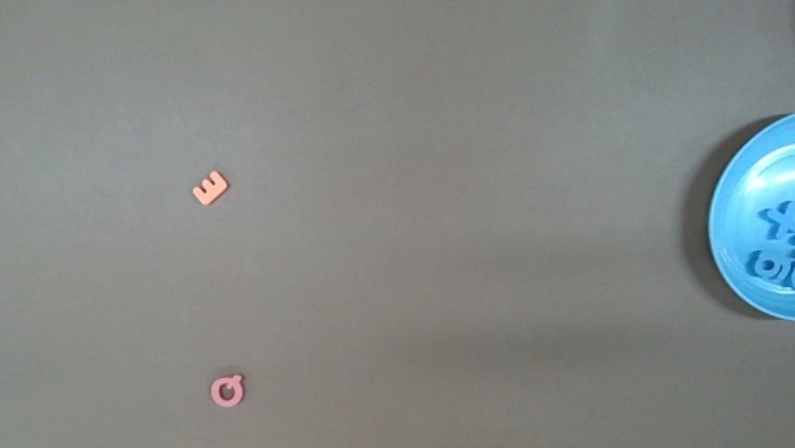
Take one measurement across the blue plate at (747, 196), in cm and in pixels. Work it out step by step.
Physical size ≈ 16.8 cm
Edge pixels: (759, 130), (759, 311)
Size in the image = 311 − 130 = 181 px
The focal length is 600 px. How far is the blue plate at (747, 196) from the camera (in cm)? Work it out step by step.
Distance = focal length × physical size ÷ size in the image = 600 × 16.8 ÷ 181 = 55.7 cm
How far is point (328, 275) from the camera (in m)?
0.606
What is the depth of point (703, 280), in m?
0.586
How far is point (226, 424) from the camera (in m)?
0.636
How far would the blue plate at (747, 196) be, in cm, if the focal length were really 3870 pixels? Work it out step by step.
Distance = focal length × physical size ÷ size in the image = 3870 × 16.8 ÷ 181 = 359.2 cm
